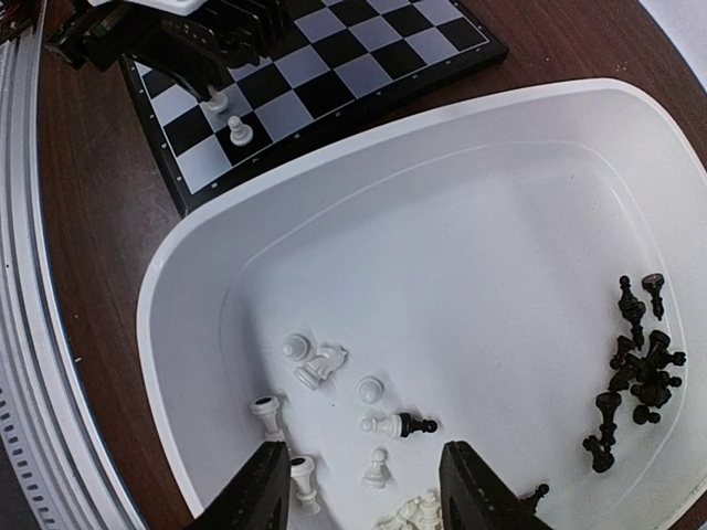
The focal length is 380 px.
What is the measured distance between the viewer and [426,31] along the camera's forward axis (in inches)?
10.05

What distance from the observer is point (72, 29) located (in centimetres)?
10.7

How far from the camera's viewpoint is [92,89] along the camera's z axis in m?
0.261

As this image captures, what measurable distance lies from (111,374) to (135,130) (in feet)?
0.623

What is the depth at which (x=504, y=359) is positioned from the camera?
8.91 inches

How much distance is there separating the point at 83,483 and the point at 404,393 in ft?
0.859

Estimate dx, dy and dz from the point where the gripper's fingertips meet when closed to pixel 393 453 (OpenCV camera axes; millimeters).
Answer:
(20, 66, 122)

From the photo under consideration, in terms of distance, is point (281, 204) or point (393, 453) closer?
point (281, 204)

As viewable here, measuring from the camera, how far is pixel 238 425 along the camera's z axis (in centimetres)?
19.2

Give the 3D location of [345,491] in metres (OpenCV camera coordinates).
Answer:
(-0.009, 0.147, 0.209)

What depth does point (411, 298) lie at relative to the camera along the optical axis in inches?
9.12

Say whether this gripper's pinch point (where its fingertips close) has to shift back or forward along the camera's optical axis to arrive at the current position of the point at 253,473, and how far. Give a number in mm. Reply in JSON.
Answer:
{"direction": "back", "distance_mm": 18}

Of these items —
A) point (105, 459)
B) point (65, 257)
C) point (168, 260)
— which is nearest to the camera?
point (168, 260)

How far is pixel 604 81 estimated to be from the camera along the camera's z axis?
0.180 metres

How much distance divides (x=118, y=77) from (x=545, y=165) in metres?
0.367

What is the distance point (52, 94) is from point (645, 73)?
611 millimetres

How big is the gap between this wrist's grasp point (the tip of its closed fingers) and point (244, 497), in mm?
38

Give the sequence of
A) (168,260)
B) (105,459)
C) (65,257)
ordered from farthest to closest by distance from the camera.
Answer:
(65,257), (105,459), (168,260)

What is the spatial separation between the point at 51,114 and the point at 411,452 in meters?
0.424

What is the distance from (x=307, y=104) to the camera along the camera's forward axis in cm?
24.0

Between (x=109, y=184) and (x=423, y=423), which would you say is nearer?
(x=423, y=423)

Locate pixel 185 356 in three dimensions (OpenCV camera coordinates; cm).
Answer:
(-8.8, 4.7, 17.1)

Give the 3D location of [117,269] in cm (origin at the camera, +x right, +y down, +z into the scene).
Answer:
(-17.6, 0.6, 23.4)

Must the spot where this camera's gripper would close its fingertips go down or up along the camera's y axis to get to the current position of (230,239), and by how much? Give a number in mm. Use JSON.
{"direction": "up", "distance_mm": 66}

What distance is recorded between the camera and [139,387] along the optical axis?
8.67 inches

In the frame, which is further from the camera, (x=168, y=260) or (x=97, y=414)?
(x=97, y=414)

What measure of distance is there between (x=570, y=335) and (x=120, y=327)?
0.316 metres
